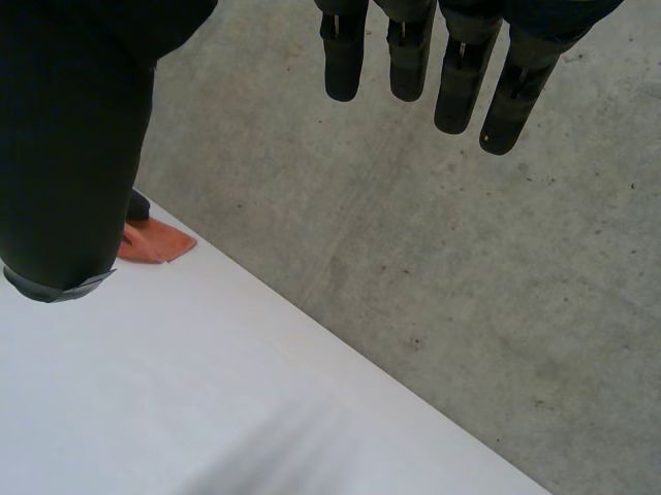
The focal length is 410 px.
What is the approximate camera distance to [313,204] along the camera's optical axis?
750 mm

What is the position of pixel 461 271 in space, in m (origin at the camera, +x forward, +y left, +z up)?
(0.655, -0.216, -0.044)

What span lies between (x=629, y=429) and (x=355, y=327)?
425mm

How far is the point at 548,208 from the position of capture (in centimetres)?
60.5

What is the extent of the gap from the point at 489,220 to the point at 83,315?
56.6 centimetres

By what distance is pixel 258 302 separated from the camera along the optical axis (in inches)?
27.32

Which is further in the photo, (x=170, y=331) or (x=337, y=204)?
(x=337, y=204)

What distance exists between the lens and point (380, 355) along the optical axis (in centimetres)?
70.9

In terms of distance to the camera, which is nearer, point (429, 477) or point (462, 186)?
point (429, 477)

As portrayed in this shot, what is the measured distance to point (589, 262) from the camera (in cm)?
58.7

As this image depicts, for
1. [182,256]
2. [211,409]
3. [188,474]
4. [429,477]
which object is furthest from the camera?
[182,256]

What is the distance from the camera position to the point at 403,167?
2.251 feet

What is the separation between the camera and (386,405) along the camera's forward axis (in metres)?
0.596

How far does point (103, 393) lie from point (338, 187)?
493 mm

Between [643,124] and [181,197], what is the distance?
0.812m

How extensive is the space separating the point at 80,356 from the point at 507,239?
58.0 cm

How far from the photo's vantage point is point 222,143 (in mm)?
821

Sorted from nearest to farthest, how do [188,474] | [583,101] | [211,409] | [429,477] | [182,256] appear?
[188,474] < [211,409] < [429,477] < [583,101] < [182,256]

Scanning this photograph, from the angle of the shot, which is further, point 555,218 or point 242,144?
point 242,144

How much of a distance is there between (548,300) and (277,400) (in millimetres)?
426

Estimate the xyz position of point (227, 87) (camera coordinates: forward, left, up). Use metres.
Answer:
(0.813, 0.199, 0.315)

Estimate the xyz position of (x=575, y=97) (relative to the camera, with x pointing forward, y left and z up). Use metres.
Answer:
(0.587, -0.363, 0.214)

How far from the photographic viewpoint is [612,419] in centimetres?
58.1
